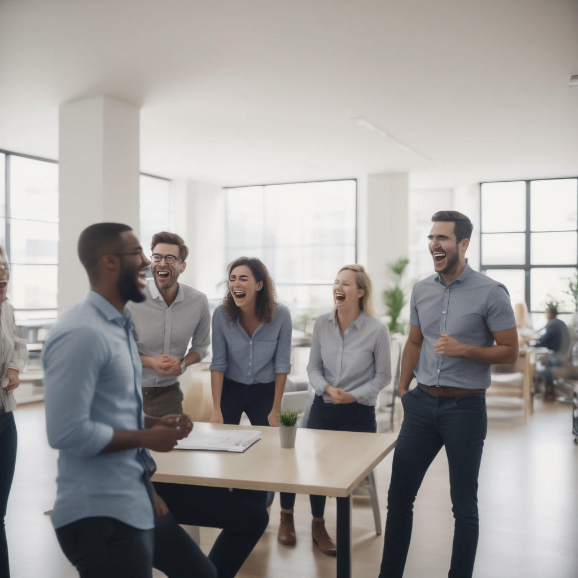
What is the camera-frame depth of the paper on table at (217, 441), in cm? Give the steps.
Edge pixels: (179, 441), (258, 441)
Physical size across the line of sight ≈ 33.2 cm
Apparent size = 258 - 179 = 79 px
Focal length ≈ 610 px
Depth = focal length × physical size / apparent size = 610 × 33.2 / 79 = 256.4 cm
